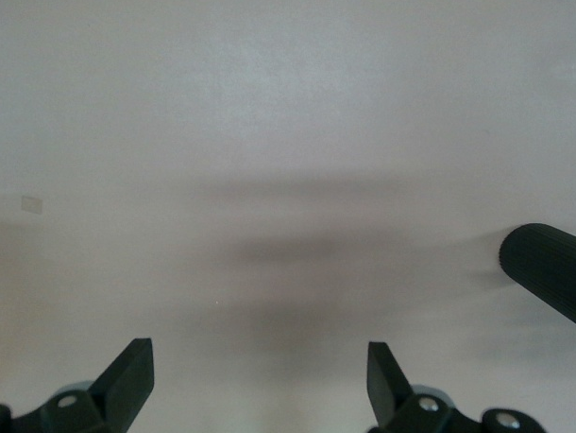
distance from the black ribbed cylinder at pixel <550, 270> to the surface at <505, 320>? Answer: My estimate is 16.6cm.
Compare the depth of the surface at <550, 378> and the surface at <358, 92>; which is closer to the camera? Answer: Going with the surface at <358, 92>.
Please determine how far apart the surface at <550, 378> and the surface at <358, 92> are. Answer: Best guess: 56.9cm.
If I drew a straight line from the surface at <283, 16> to the surface at <194, 217>, how long would it be? Answer: About 29.7cm.
What is the Euclidean distance between the surface at <87, 347> and the surface at <544, 283>? Answer: About 66.7cm apart.
